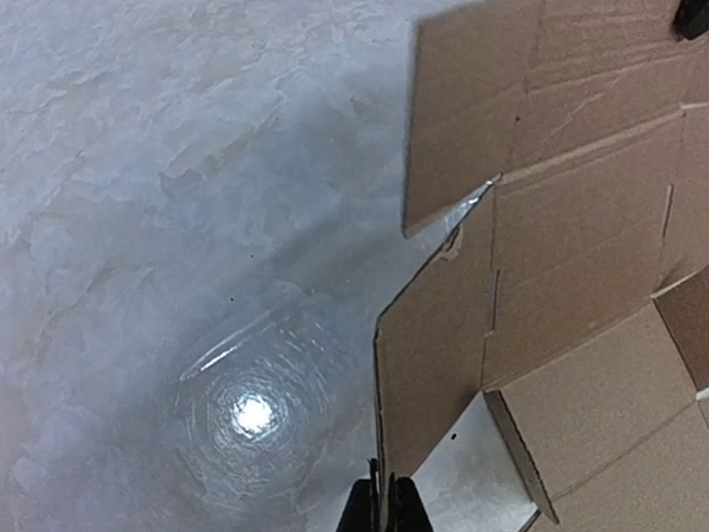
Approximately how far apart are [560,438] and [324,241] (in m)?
0.14

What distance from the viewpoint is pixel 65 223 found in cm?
22.4

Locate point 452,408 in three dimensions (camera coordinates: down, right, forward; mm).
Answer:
(52, 36, 172)

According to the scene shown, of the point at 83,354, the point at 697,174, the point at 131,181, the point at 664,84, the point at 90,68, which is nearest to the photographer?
the point at 664,84

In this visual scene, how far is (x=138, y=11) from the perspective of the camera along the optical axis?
28.6 cm

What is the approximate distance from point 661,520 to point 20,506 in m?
0.30

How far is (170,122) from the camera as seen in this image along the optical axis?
0.25 metres

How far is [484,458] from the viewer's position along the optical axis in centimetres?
19.1

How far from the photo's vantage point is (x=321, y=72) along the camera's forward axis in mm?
265

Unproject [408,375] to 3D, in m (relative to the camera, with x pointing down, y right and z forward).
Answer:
(0.028, 0.014, 0.123)

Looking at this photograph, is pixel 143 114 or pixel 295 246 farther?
pixel 143 114

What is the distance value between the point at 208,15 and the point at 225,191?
0.14 m

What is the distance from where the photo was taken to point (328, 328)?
0.21 metres

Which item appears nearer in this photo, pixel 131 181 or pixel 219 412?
pixel 219 412

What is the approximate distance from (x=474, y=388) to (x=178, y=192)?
0.17 m

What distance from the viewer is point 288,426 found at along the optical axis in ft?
0.64

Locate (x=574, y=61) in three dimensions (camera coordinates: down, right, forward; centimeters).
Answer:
(-5.2, 5.6, 10.8)

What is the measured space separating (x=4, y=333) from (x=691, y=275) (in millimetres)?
357

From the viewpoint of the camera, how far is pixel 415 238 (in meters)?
0.23

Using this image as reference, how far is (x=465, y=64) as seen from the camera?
0.09 m

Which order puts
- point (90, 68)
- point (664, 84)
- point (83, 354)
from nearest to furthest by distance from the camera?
point (664, 84) < point (83, 354) < point (90, 68)

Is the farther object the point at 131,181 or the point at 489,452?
the point at 131,181

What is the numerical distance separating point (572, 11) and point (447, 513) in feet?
0.60
